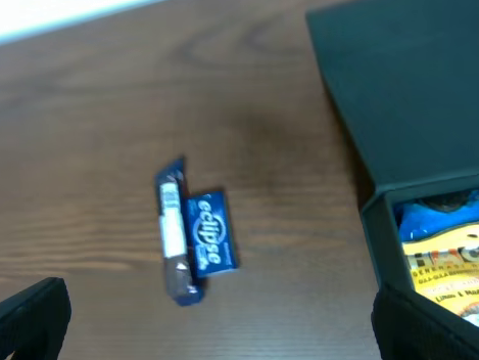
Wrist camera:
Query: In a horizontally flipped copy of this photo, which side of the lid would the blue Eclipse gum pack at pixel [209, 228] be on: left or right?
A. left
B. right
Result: B. right
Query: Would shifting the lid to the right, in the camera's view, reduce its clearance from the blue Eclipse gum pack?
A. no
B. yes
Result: A. no
